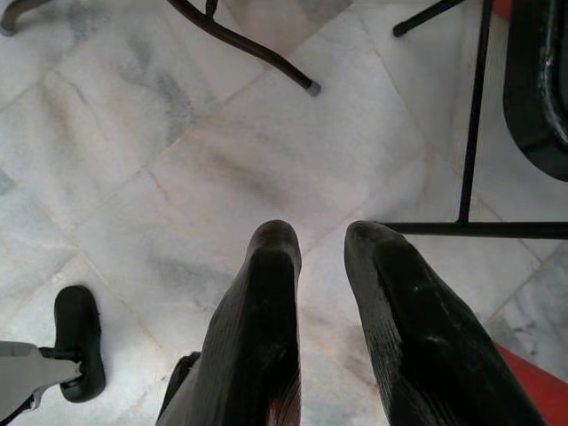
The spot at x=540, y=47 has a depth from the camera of 30.9 cm.
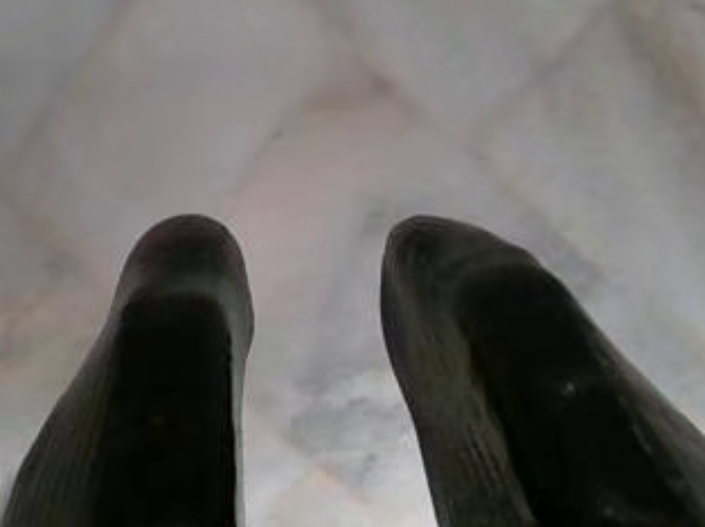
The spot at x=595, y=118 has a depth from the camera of 73.4 cm.
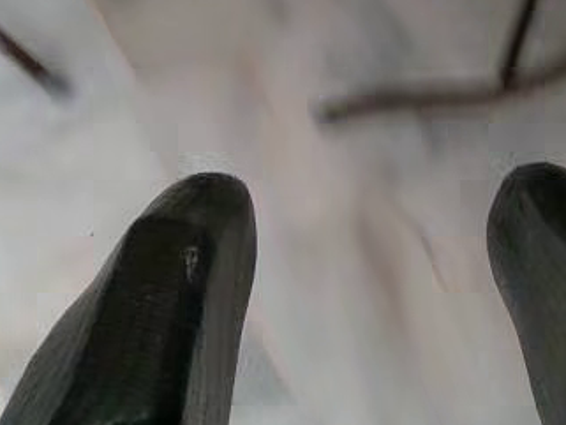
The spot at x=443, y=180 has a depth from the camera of 83.3 cm.
